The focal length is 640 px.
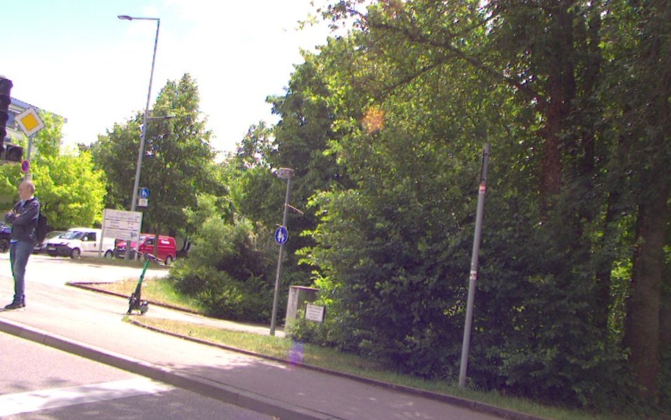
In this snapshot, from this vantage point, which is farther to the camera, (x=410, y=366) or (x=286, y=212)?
(x=286, y=212)

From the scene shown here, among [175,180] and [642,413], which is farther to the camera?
[175,180]

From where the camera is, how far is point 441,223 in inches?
360

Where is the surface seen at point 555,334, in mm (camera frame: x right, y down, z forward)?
(2730, 1498, 7964)

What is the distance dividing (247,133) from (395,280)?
29863 mm

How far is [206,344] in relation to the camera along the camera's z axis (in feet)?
29.3

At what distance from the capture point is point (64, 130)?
47.4 meters

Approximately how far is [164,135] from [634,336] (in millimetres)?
21925

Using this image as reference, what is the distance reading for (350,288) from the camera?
9992 mm

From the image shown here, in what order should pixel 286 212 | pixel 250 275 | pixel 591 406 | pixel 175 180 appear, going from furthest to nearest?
pixel 175 180, pixel 286 212, pixel 250 275, pixel 591 406

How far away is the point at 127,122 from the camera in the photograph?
27.0 meters

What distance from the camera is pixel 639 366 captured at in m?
9.08

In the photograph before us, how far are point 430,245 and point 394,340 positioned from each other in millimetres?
1472

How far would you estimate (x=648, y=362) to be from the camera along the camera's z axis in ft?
27.4

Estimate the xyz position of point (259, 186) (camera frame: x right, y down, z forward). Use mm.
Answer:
(-3253, -919, 26856)

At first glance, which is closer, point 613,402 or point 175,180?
point 613,402

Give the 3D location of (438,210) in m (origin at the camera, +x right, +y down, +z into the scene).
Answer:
(1.47, 0.02, 9.22)

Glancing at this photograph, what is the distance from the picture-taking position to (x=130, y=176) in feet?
90.4

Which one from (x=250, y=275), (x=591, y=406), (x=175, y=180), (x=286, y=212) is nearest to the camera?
(x=591, y=406)

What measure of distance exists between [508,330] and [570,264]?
3.95 feet

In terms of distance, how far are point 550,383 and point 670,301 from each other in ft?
9.14

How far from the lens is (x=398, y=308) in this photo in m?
9.14

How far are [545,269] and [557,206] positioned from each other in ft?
2.56
